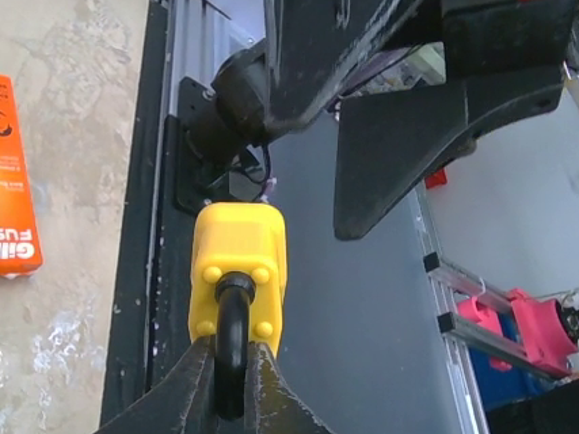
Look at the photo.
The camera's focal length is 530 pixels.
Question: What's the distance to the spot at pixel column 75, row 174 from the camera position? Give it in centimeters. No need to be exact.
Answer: approx. 47 cm

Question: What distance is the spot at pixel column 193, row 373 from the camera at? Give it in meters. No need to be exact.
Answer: approx. 0.11 m

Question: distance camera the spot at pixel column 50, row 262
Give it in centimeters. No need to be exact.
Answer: approx. 41 cm

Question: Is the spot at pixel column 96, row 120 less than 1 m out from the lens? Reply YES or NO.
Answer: YES

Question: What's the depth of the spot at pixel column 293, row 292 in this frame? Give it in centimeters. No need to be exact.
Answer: approx. 61 cm

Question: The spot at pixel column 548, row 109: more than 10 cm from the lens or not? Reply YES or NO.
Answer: YES

